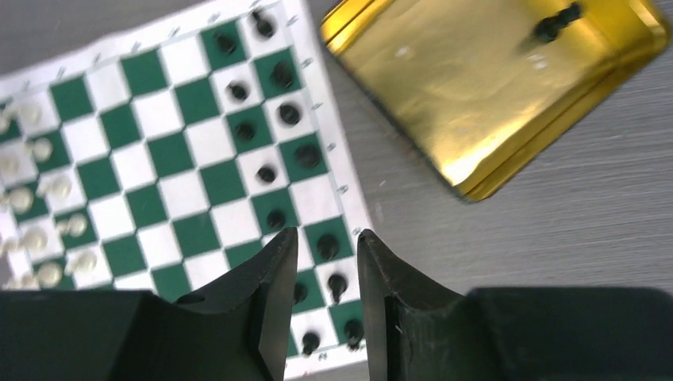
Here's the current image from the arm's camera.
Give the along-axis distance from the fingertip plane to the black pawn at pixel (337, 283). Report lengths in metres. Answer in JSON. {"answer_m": 0.049}
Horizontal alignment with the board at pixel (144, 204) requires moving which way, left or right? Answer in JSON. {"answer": "left"}
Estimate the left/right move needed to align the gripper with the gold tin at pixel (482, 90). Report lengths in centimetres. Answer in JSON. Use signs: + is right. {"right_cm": 12.5}
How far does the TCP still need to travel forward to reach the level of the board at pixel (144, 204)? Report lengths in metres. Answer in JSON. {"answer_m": 0.108}
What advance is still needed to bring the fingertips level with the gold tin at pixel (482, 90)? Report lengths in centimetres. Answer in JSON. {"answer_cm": 15.9}
